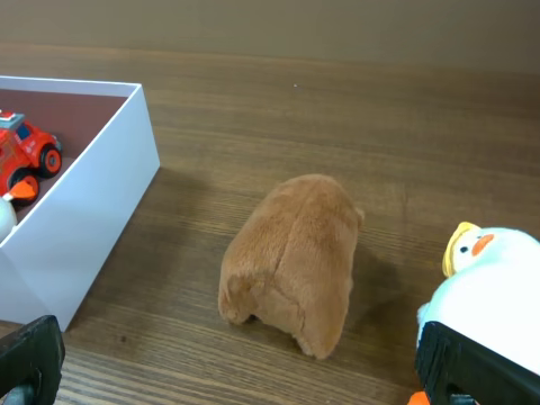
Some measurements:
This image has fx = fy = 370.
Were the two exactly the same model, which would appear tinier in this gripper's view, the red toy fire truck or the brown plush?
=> the red toy fire truck
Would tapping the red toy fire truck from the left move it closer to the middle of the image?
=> yes
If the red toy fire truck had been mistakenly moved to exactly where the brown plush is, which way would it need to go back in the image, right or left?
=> left
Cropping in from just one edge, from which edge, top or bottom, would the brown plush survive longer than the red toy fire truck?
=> top
